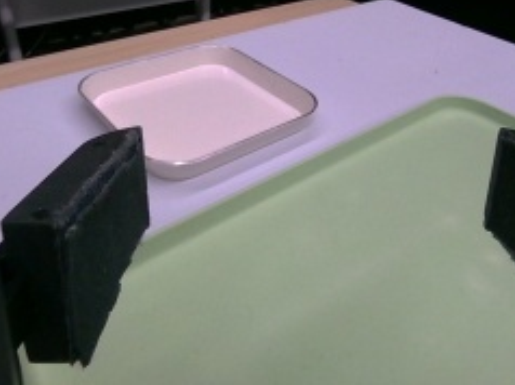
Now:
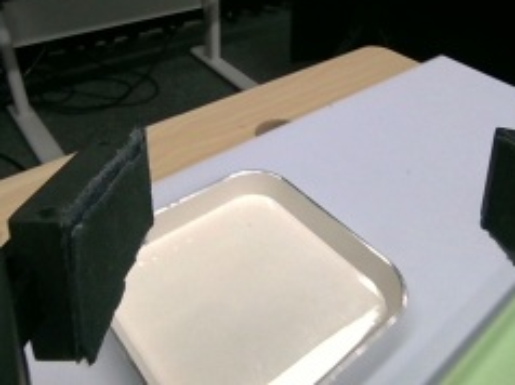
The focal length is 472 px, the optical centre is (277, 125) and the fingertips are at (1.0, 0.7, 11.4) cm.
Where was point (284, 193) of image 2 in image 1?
[236, 60]
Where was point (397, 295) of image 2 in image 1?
[310, 108]
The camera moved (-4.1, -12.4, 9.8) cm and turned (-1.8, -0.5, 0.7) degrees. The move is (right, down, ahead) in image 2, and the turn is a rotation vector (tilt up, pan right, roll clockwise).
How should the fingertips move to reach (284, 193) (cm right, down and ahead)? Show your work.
Match in image 1: (236, 60)
Lens distortion: small
Without the rotation = (236, 60) rotated by (1.8, 0.5, -0.7) degrees = (239, 45)
Disparity in y = 45 - 193 = -148 px
Pixels from centre = 45 - 125 = -80 px
Depth = (focal length * move down - pixels from centre * move ahead) / disparity = (472 * (-12.4) - (-80) * 9.8) / (-148) = (-5852.8 - (-784)) / (-148) = -5068.8 / (-148) = 34.2 cm
Right of the camera = (x - centre x) * depth / focal length = (284 - 277) * 34.2 / 472 = 0.5 cm
Down from the camera = (y - centre y) * depth / focal length = (193 - 125) * 34.2 / 472 = 4.9 cm
Offset = (right, down, depth) - fingertips = (0.5, 4.9, 34.2) - (1.0, 0.7, 11.4) = (-0.5, 4.2, 22.8) cm
Would the fingertips close on that exact spot? no
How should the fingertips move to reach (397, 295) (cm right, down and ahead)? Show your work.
Match in image 1: (310, 108)
Lens distortion: small
Without the rotation = (310, 108) rotated by (1.8, 0.5, -0.7) degrees = (314, 93)
Disparity in y = 93 - 295 = -202 px
Pixels from centre = 93 - 125 = -32 px
Depth = (focal length * move down - pixels from centre * move ahead) / disparity = (472 * (-12.4) - (-32) * 9.8) / (-202) = (-5852.8 - (-313.6)) / (-202) = -5539.2 / (-202) = 27.4 cm
Right of the camera = (x - centre x) * depth / focal length = (397 - 277) * 27.4 / 472 = 7.0 cm
Down from the camera = (y - centre y) * depth / focal length = (295 - 125) * 27.4 / 472 = 9.9 cm
Offset = (right, down, depth) - fingertips = (7.0, 9.9, 27.4) - (1.0, 0.7, 11.4) = (6.0, 9.2, 16.0) cm
Would the fingertips close on that exact spot? no
